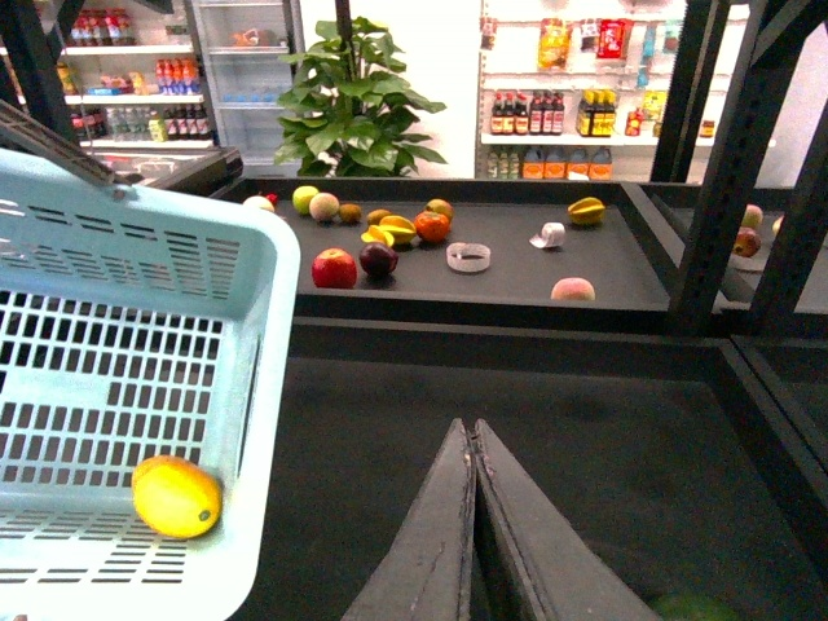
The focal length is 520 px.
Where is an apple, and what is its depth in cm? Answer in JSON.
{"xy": [334, 265], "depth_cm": 104.4}
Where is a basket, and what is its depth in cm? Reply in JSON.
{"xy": [148, 298], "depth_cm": 50.6}
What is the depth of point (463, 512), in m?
0.07
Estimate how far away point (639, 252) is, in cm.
115.5
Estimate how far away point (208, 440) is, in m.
0.50
